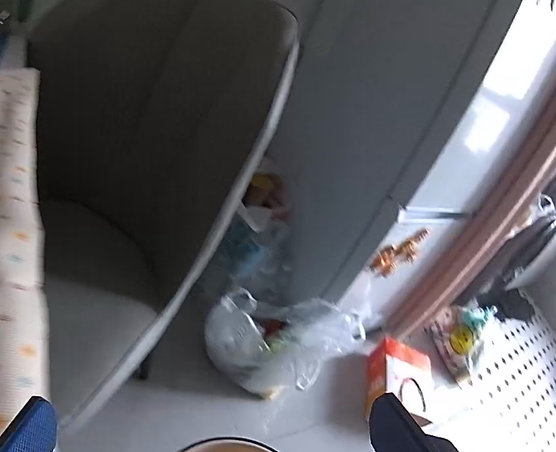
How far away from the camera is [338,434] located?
102.2 centimetres

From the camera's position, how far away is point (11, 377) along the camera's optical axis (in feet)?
0.501

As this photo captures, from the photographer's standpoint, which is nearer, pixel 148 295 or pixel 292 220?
pixel 148 295

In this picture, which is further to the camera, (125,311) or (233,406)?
(233,406)

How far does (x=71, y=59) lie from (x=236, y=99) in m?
0.311

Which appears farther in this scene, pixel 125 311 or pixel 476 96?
pixel 476 96

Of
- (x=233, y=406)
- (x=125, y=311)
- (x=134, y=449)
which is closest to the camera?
(x=125, y=311)

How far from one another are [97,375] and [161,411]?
488 millimetres

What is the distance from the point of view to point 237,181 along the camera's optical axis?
0.515 metres

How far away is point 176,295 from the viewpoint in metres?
0.588

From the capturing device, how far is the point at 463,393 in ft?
4.504

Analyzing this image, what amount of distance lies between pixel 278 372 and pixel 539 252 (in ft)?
5.029

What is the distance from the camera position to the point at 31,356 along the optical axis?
0.562ft

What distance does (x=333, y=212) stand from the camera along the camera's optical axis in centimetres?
104.8

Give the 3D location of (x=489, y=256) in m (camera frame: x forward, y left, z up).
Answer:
(1.206, -0.726, -0.074)

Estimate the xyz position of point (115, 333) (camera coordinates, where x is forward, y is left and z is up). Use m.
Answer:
(0.514, 0.231, -0.151)

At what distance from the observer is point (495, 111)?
790 millimetres

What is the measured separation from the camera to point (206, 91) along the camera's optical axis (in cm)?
56.2

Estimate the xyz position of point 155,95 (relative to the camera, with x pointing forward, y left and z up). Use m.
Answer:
(0.604, 0.192, 0.220)

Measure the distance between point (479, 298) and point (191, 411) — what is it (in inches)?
59.16

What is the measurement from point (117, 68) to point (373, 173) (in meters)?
0.615

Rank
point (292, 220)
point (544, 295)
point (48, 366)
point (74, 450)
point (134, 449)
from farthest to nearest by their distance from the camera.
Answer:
point (544, 295) → point (292, 220) → point (134, 449) → point (74, 450) → point (48, 366)

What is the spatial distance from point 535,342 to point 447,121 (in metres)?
1.943
